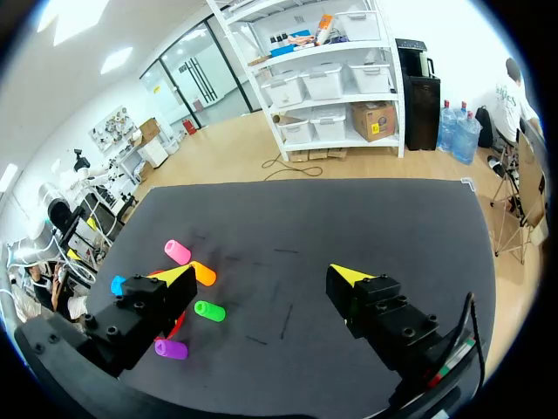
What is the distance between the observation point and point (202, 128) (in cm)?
372.6

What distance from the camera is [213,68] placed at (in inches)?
101.10

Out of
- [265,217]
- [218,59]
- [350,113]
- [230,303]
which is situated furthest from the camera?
[218,59]

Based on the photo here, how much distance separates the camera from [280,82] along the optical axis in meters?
1.12

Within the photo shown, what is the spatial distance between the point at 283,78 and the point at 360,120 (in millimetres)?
670

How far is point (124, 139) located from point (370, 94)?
4038 mm

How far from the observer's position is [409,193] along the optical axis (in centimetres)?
28.4

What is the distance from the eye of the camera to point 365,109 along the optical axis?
1.08 metres

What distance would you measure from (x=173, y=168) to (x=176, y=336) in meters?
3.05

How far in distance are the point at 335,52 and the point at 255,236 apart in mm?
1664

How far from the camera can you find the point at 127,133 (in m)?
2.75

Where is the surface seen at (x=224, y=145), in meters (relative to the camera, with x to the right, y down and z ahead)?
(-0.631, -0.847, 2.519)

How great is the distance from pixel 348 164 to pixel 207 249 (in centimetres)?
133.9

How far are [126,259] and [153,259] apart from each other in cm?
18.5

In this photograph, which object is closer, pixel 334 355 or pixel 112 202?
pixel 334 355

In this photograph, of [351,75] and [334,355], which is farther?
[351,75]

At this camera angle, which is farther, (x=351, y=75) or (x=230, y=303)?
(x=351, y=75)

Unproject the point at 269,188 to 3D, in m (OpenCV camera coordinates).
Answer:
(0.004, -0.036, 0.442)

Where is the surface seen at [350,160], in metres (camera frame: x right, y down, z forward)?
(0.691, -0.367, 1.406)

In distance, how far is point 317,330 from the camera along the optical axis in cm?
20.6

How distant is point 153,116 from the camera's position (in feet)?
10.59

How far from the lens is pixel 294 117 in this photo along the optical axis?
1440mm

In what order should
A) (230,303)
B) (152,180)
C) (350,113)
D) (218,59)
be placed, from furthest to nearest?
(152,180) → (218,59) → (350,113) → (230,303)
